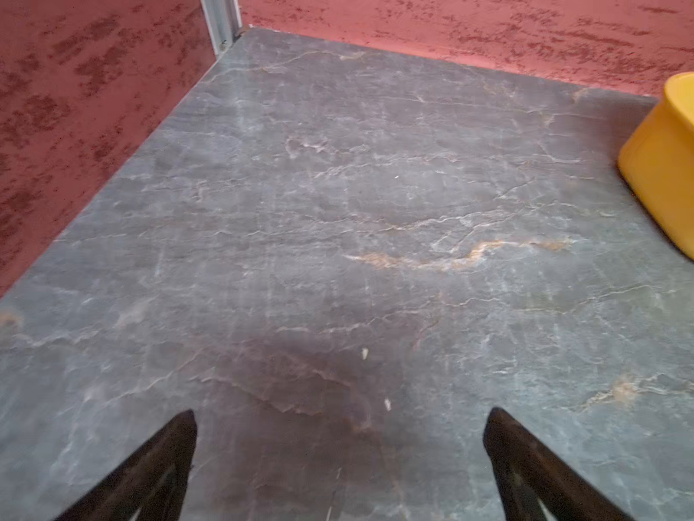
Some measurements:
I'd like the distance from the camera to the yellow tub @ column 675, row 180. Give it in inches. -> 9.0 in.
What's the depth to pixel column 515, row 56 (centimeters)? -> 38.3 cm.
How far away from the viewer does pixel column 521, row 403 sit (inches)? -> 6.8 in.
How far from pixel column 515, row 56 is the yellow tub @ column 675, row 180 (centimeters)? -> 24.8 cm.
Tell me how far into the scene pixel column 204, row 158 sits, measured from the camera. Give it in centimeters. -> 26.1 cm.
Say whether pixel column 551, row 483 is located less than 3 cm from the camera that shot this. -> No.
